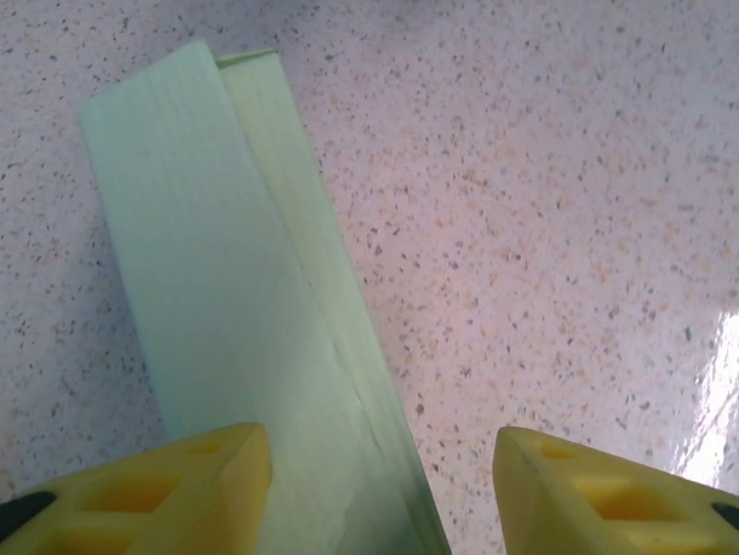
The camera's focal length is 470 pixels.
Guess how far the box at (230, 291) is from the lens. Round it.
Answer:
10 centimeters
distance from camera to the spot at pixel (494, 45)? Round it.
Answer:
23 centimeters
If you measured from the camera, how much farther would the spot at pixel (175, 7) be than the spot at pixel (706, 395)? Round it.
Answer:
9 centimeters
Tell me the distance from the camera to the spot at pixel (494, 104). Round it.
Answer:
22 centimeters
